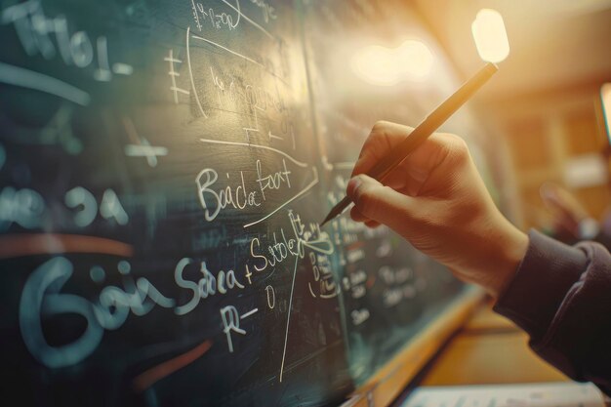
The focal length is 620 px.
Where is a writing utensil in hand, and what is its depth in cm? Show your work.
Pixel: (422, 131)
Opposite edges: (320, 224), (494, 64)
Span in pixels = √((494 - 320)² + (224 - 64)²) = 236 px
True span ≈ 15.5 cm
Distance = focal length · true span / span in pixels = 620 · 15.5 / 236 = 40.7 cm
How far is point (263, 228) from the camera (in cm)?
39.9
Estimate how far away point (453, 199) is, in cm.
42.2
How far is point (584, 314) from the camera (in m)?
0.44
